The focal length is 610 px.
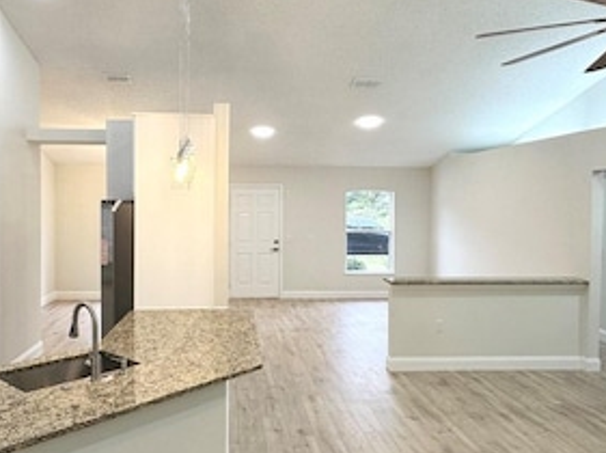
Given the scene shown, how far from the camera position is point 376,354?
6.67 m

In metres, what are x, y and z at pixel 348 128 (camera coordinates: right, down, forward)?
(0.60, -1.38, 8.53)

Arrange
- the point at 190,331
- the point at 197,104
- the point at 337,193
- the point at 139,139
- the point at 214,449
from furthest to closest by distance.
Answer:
the point at 337,193
the point at 197,104
the point at 139,139
the point at 190,331
the point at 214,449

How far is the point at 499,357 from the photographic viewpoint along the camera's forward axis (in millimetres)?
6121

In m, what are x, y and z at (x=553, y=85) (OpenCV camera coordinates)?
(2.91, -1.67, 7.37)

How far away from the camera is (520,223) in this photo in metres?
7.59

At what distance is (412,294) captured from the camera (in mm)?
6036

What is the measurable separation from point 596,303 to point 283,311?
4.51 metres

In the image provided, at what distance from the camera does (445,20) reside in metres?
5.72

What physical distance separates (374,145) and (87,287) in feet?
18.1

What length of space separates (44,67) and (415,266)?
7.01 meters

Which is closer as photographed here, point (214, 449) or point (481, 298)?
point (214, 449)

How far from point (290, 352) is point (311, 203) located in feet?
13.9

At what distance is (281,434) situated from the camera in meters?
4.27

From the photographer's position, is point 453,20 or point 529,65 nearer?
point 453,20

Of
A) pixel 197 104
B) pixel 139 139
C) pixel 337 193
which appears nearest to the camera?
pixel 139 139

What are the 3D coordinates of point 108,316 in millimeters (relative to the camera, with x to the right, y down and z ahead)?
(-1865, 849, 5639)

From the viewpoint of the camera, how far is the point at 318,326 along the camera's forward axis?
8.21 meters

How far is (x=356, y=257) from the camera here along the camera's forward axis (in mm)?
10828

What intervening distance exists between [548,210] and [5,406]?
20.2 feet

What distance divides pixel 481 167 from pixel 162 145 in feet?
16.8

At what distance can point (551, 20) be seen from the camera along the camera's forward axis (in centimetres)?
574

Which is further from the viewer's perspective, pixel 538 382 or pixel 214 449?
pixel 538 382
